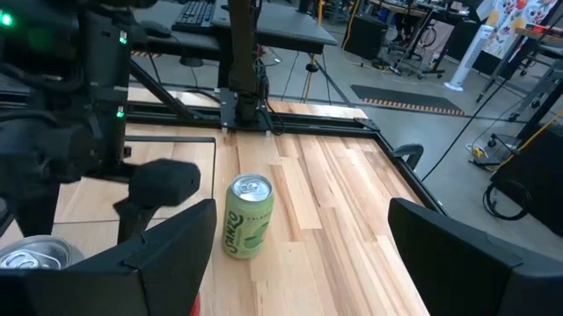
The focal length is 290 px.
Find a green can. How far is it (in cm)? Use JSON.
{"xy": [249, 215], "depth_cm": 36.5}
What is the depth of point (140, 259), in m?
0.062
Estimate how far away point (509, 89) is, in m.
4.360
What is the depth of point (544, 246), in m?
1.845
